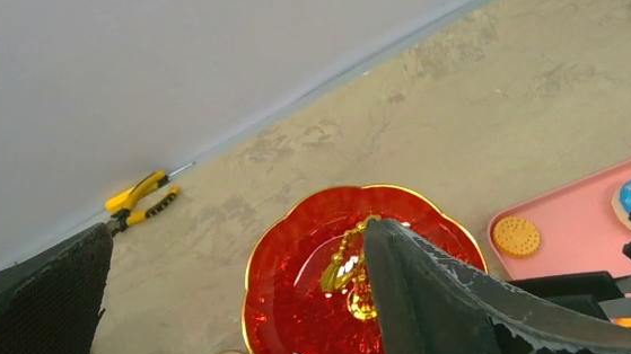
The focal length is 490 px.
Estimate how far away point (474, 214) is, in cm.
57.2
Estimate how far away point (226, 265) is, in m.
0.609
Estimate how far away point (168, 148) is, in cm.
70.5
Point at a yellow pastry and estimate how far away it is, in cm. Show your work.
Position in the image: (515, 233)
Endpoints: (491, 237), (541, 237)
Size in the image = 541 - 491 = 50 px
Real size ≈ 5.2 cm
Depth = focal length × real size / size in the image = 490 × 5.2 / 50 = 51.0 cm
